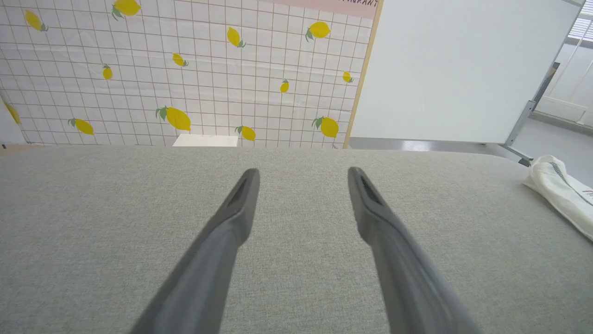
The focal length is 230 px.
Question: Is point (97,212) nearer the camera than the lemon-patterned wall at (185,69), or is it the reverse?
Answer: Point (97,212).

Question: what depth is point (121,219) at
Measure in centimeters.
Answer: About 23.7cm.

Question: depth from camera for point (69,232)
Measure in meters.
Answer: About 0.217m.

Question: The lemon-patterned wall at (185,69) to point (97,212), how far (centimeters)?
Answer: About 65.4cm.

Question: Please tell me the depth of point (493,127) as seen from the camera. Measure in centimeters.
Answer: About 130.0cm.

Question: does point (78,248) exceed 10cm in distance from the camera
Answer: Yes.

